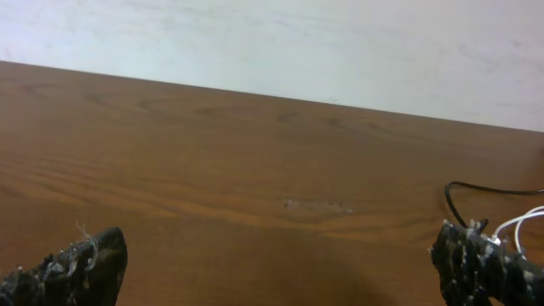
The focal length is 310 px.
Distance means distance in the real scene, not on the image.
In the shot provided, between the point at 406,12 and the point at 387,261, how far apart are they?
0.426 m

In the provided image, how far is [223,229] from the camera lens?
315 mm

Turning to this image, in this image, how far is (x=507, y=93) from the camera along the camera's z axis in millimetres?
579

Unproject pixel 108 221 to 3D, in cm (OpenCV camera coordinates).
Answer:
(-16.2, 6.8, 30.6)

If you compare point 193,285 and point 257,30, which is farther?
point 257,30

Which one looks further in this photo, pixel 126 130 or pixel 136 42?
pixel 136 42

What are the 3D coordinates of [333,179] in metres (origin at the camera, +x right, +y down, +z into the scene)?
(0.081, 0.035, 0.403)

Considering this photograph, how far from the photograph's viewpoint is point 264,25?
0.540m

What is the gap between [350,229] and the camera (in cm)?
33.4

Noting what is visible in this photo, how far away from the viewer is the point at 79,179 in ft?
1.147

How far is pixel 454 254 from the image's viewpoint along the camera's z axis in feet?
0.278

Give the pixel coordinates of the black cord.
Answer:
(508, 192)

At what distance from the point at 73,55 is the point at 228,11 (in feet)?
1.058

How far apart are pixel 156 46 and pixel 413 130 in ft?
1.640

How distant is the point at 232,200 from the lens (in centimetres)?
35.0

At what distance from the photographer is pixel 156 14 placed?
1.778 ft

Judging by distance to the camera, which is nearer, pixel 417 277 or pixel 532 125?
pixel 417 277

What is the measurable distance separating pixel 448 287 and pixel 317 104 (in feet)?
1.728
